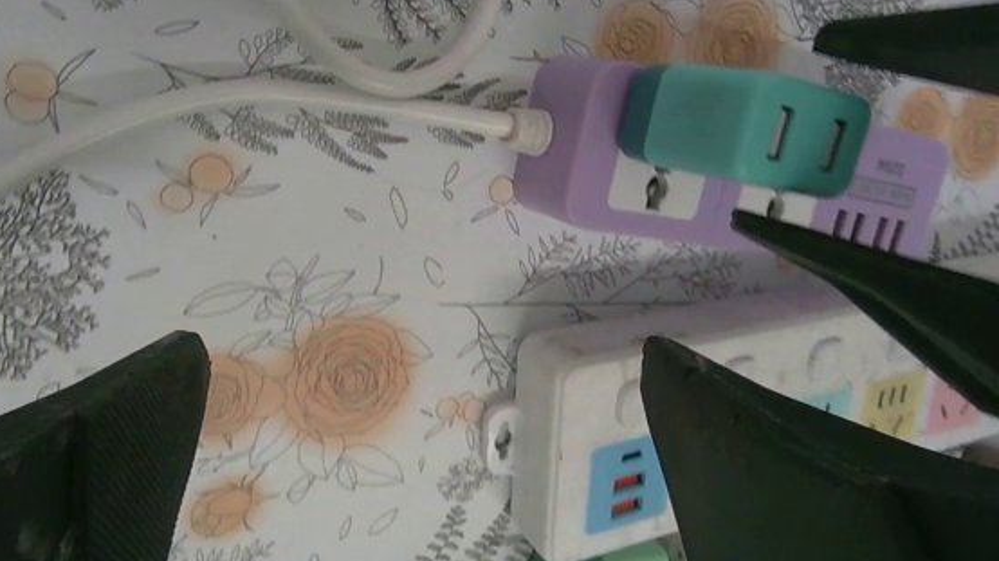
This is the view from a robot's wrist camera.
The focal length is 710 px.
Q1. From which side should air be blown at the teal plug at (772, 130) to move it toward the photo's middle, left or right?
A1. right

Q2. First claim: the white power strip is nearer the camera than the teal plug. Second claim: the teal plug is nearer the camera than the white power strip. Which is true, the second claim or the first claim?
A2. the second claim

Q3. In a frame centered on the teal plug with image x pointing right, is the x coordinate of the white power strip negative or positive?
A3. negative

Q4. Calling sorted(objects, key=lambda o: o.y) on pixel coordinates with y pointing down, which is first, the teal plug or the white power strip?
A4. the teal plug

